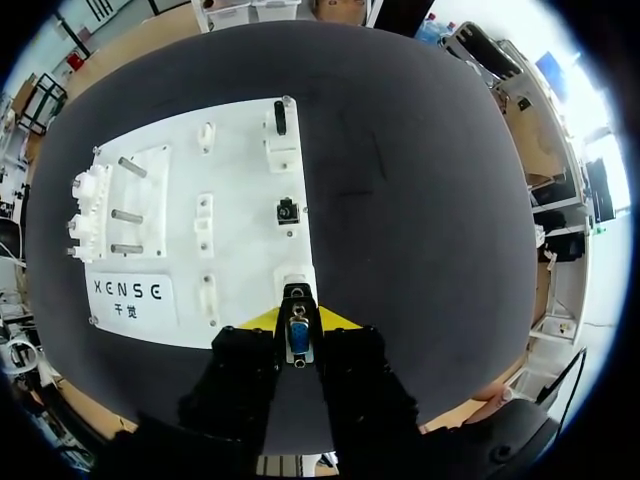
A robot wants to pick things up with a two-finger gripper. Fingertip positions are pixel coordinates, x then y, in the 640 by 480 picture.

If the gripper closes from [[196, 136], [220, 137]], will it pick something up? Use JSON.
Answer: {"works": true}

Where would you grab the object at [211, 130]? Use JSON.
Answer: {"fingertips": [[194, 137], [222, 138]]}

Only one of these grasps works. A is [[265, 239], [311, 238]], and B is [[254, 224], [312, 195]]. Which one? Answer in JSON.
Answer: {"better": "B", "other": "slips"}

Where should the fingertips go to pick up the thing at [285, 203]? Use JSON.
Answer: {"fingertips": [[265, 216], [310, 215]]}

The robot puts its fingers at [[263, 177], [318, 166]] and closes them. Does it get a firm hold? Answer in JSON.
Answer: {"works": false, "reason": "misses"}

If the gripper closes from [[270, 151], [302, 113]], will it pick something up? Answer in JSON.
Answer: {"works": true}

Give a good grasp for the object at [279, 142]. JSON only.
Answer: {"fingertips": [[252, 135], [307, 122]]}

